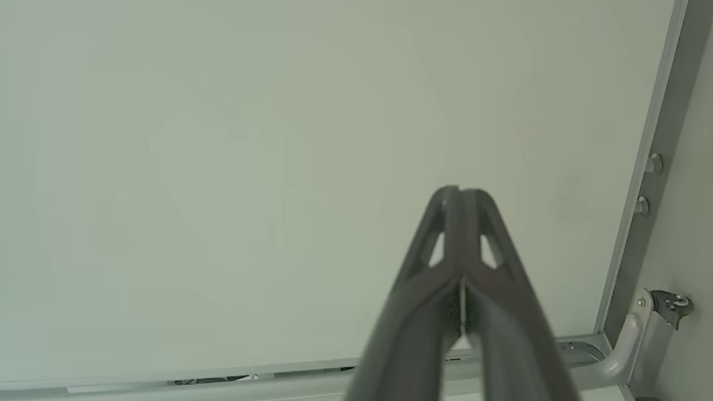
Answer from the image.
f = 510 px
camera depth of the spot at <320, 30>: 69.0 cm
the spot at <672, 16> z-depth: 63.1 cm
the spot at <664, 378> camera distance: 83.8 cm
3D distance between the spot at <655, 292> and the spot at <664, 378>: 19.1 cm
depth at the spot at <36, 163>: 80.5 cm
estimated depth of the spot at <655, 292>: 78.4 cm
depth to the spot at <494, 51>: 68.6 cm
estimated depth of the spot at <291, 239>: 88.2 cm
